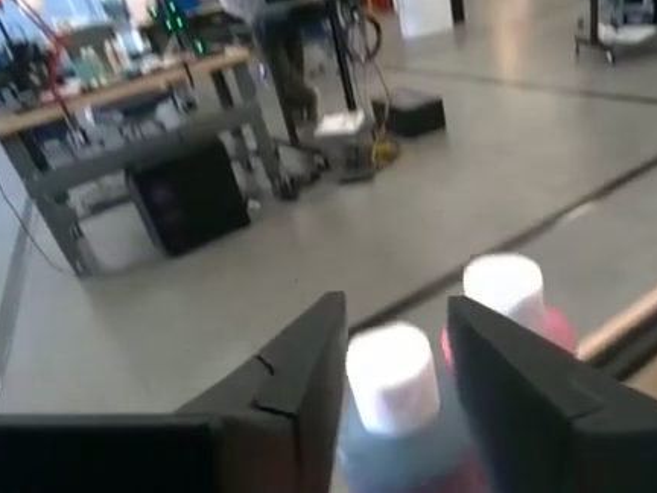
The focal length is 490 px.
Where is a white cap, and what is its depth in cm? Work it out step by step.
Position in the image: (390, 368)
Opposite edges: (380, 328), (406, 433)
Apparent size = sqrt((406 - 380)^2 + (433 - 328)^2) = 108 px
True size: about 3.2 cm
Depth = focal length * true size / apparent size = 490 * 3.2 / 108 = 14.5 cm
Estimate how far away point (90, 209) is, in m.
2.498
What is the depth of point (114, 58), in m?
2.527
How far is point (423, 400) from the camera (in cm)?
14.8
